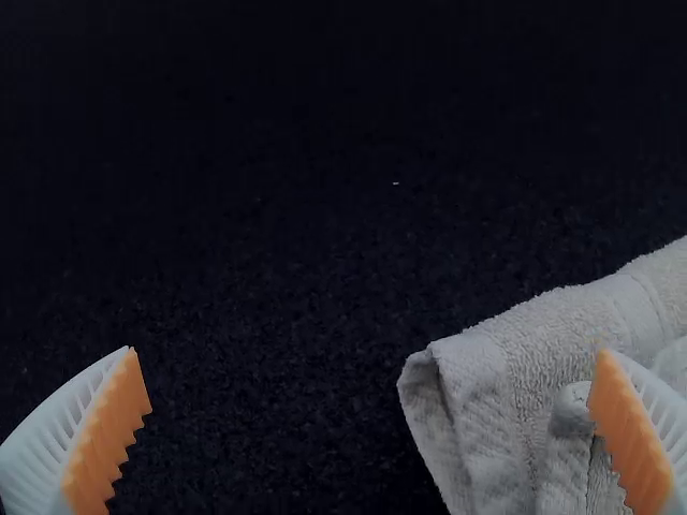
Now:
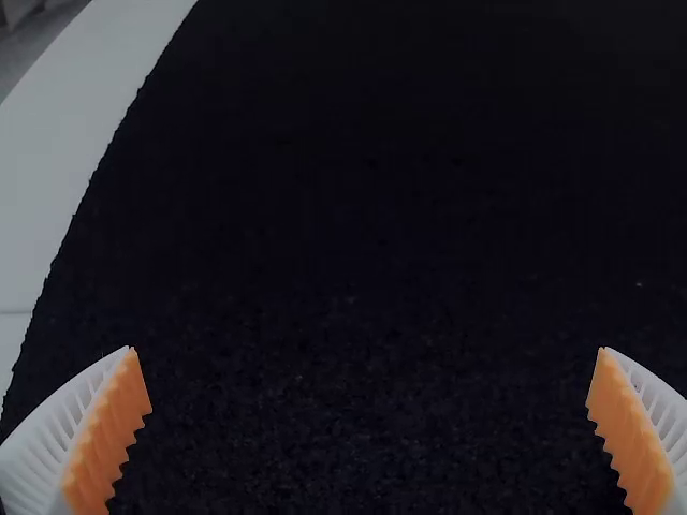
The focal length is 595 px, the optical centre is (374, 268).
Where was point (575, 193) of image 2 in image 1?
[316, 93]
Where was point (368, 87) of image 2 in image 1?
[106, 38]
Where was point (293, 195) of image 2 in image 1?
[23, 175]
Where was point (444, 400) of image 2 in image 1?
[157, 372]
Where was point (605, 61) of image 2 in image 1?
out of view
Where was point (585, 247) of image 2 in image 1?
[323, 152]
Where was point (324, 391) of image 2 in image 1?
[45, 382]
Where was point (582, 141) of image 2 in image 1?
[330, 33]
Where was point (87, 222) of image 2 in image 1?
out of view
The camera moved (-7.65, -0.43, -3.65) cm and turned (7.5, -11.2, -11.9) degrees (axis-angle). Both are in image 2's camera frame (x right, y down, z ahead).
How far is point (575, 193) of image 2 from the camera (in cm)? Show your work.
Match in image 1: (316, 93)
Lens distortion: too large to triangulate
Depth ≈ 32.7 cm
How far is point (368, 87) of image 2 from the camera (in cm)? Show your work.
Match in image 1: (106, 38)
Lens distortion: too large to triangulate
Depth ≈ 41.2 cm
